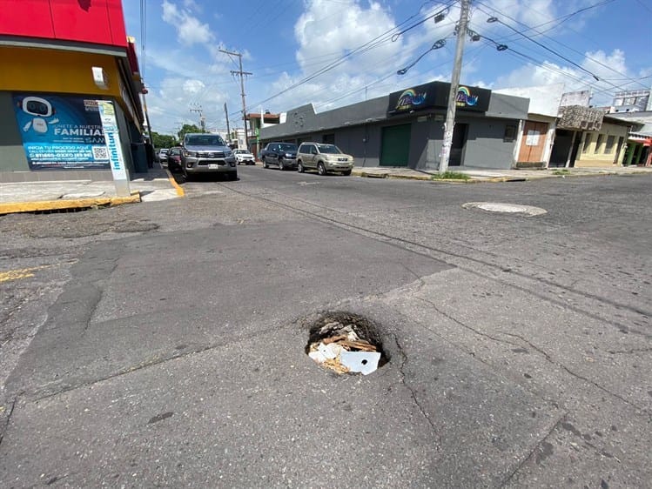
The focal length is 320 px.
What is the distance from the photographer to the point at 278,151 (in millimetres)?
24191

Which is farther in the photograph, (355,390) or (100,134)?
(100,134)

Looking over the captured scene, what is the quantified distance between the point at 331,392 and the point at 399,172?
18.5m

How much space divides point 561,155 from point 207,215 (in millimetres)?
33524

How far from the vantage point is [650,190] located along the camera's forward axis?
1332 cm

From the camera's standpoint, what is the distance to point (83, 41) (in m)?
10.7

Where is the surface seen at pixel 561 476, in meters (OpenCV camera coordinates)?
(1.14, 1.12, 1.54)

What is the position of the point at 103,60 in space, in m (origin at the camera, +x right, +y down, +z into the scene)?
(-8.33, -6.89, 11.96)

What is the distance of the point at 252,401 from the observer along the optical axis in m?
1.98

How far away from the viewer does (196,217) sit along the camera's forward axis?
725cm

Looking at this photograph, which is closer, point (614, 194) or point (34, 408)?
point (34, 408)

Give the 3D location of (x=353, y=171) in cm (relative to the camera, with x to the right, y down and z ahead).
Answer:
(183, -476, 2092)

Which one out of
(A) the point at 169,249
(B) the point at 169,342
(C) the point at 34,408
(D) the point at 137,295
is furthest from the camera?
(A) the point at 169,249

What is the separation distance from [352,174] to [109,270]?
17678 mm

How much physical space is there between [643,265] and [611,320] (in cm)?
224

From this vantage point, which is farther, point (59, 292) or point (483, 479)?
point (59, 292)

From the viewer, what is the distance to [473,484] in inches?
59.3

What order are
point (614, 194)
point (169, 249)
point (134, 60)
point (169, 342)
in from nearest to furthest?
1. point (169, 342)
2. point (169, 249)
3. point (614, 194)
4. point (134, 60)

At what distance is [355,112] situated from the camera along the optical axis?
2560 centimetres

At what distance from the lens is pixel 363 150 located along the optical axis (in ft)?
86.4

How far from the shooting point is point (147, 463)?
159 cm

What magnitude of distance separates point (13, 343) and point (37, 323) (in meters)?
0.30

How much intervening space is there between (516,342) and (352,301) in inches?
56.7
